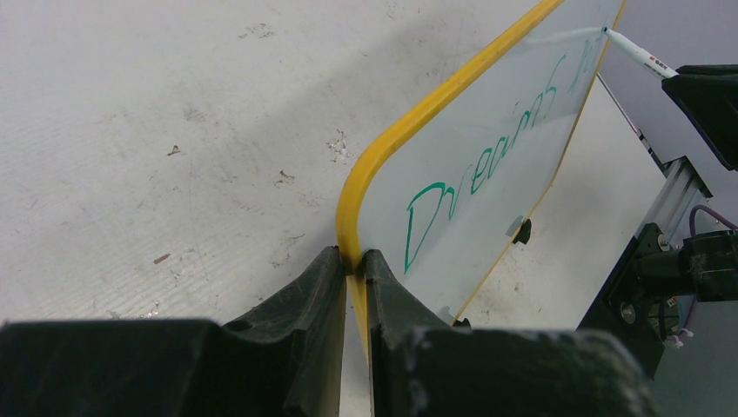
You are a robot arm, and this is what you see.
**Question:** If the white marker at (639, 54) were slid straight up to the top edge of the photo, would it still be in the right half?
A) yes
B) no
**Answer:** A) yes

**Question:** Pushing the white marker at (639, 54) from its right side in the image, would it travel toward the edge or the middle of the photo?
A) the edge
B) the middle
**Answer:** B) the middle

